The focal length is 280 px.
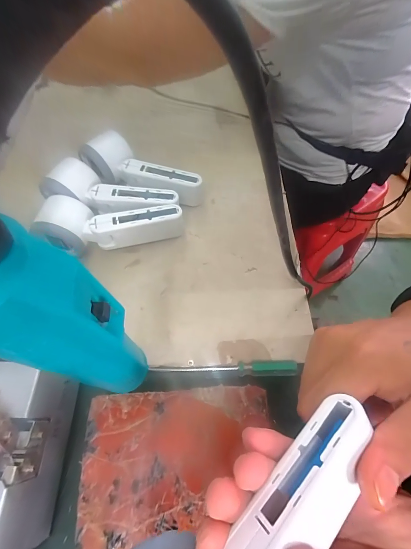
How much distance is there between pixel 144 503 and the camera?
19.6 cm

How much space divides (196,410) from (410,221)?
1325 millimetres

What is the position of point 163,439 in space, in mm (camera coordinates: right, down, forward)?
(-33, 128, 214)

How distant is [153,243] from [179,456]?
22.4 centimetres

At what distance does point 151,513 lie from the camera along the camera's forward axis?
19.3 cm

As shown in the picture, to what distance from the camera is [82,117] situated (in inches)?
17.82

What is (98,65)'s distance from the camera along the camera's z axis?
33.8 centimetres

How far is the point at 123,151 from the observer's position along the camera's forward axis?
351 mm

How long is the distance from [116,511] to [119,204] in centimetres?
28.5

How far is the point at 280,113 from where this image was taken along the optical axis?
0.527 metres

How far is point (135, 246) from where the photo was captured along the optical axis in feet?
1.106

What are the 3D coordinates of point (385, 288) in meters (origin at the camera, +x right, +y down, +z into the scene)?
(0.696, 0.052, 1.063)

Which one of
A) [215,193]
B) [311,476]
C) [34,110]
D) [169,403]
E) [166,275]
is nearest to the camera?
[311,476]

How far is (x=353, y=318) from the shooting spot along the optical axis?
1.063 m

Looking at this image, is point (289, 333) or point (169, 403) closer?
point (169, 403)

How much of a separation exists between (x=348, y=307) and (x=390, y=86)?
2.633 ft

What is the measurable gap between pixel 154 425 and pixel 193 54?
0.393m

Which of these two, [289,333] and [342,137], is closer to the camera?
[289,333]

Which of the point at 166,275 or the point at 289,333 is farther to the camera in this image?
the point at 166,275

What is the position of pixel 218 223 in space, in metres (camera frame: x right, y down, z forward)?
(0.017, -0.065, 0.355)

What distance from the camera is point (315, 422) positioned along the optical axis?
0.149m

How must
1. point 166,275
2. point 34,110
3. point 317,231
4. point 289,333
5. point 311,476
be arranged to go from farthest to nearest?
point 317,231 → point 34,110 → point 166,275 → point 289,333 → point 311,476

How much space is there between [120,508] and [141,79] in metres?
0.446
